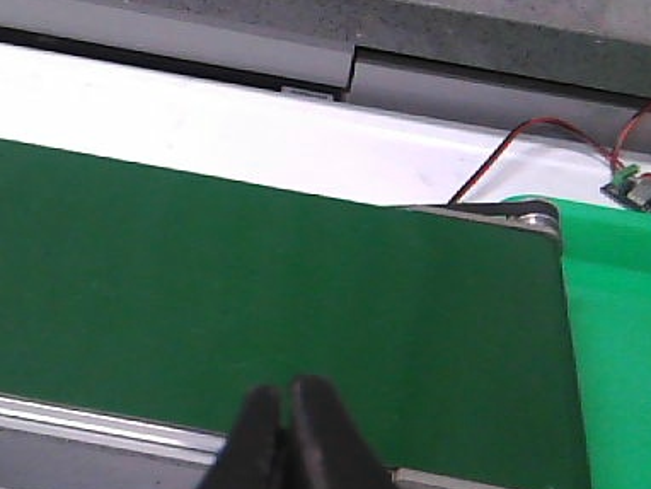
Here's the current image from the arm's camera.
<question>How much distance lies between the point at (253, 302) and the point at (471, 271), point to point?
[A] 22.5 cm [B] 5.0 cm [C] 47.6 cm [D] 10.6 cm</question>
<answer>D</answer>
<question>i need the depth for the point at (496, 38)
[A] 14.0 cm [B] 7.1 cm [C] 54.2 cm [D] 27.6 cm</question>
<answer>C</answer>
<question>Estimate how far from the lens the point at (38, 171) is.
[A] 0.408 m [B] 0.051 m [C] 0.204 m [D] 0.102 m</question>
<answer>A</answer>
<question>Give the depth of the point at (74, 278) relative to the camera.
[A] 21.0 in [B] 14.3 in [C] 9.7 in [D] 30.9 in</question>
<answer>B</answer>
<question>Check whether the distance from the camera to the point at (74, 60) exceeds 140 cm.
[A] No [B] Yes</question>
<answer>A</answer>
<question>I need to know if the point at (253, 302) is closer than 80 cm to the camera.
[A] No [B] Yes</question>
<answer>B</answer>
